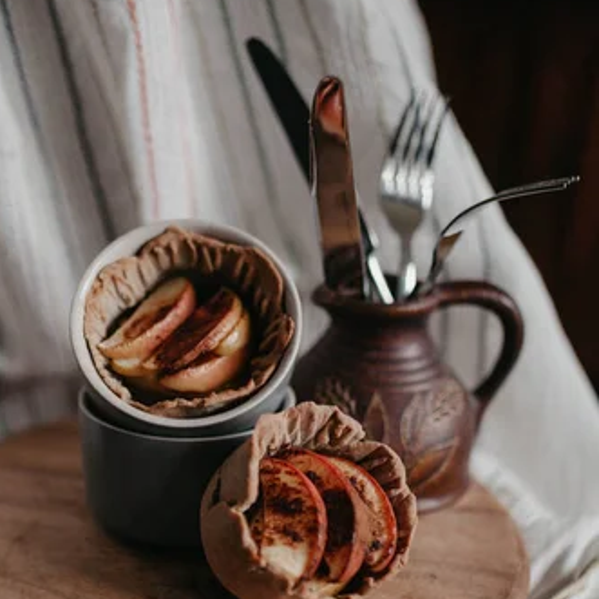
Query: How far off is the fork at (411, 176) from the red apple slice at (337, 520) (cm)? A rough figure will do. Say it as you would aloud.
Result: nineteen centimetres
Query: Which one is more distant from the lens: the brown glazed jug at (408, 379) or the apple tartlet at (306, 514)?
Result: the brown glazed jug
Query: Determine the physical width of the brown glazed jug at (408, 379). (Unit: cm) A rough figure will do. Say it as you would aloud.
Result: eleven centimetres
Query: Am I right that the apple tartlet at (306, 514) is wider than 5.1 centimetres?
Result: yes
